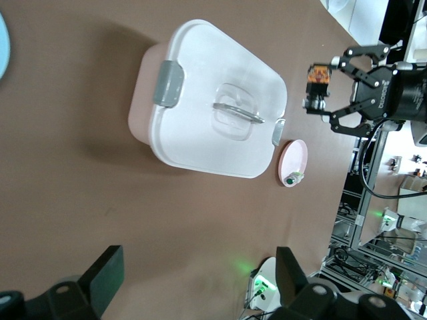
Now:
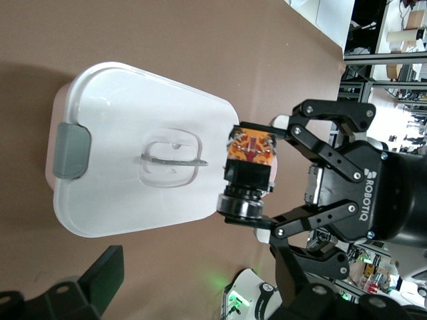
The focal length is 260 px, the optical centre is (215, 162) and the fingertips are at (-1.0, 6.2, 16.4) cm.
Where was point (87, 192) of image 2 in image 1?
[175, 122]
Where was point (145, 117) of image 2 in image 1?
[221, 71]
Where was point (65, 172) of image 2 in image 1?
[164, 99]
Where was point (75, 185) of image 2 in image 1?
[169, 113]
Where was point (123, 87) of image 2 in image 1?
[209, 40]
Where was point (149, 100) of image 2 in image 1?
[225, 57]
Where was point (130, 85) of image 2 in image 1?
[214, 41]
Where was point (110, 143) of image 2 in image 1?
[195, 85]
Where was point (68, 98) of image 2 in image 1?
[171, 41]
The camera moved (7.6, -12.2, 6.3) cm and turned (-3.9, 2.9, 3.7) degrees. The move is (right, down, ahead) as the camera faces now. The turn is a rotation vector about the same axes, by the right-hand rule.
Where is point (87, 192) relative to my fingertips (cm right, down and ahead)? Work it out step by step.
In image 1: (175, 122)
Lens distortion: small
With the camera's turn undone = (175, 122) rotated by (3.9, -2.9, -3.7) degrees = (158, 106)
Disparity in y = 106 − 192 = -86 px
Pixels from centre = 106 − 162 = -56 px
Depth = (focal length × move down − pixels from centre × move ahead) / disparity = (260 × (-12.2) − (-56) × 6.3) / (-86) = (-3172 − (-352.8)) / (-86) = -2819.2 / (-86) = 32.8 cm
Right of the camera ≈ -16.4 cm
Down from the camera ≈ 3.8 cm
From the fingertips = (right, down, depth) − fingertips = (-16.4, 3.8, 32.8) − (-1.0, 6.2, 16.4) = (-15.4, -2.4, 16.4) cm
If I closed now, would that point be between the fingertips? no
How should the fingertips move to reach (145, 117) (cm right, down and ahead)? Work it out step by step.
In image 1: (221, 71)
Lens distortion: small
With the camera's turn undone = (221, 71) rotated by (3.9, -2.9, -3.7) degrees = (201, 51)
Disparity in y = 51 − 117 = -66 px
Pixels from centre = 51 − 162 = -111 px
Depth = (focal length × move down − pixels from centre × move ahead) / disparity = (260 × (-12.2) − (-111) × 6.3) / (-66) = (-3172 − (-699.3)) / (-66) = -2472.7 / (-66) = 37.5 cm
Right of the camera = (x − centre x) × depth / focal length = (145 − 215) × 37.5 / 260 = -10.1 cm
Down from the camera = (y − centre y) × depth / focal length = (117 − 162) × 37.5 / 260 = -6.5 cm
From the fingertips = (right, down, depth) − fingertips = (-10.1, -6.5, 37.5) − (-1.0, 6.2, 16.4) = (-9.1, -12.7, 21.1) cm
If I closed now, would that point be between the fingertips? no
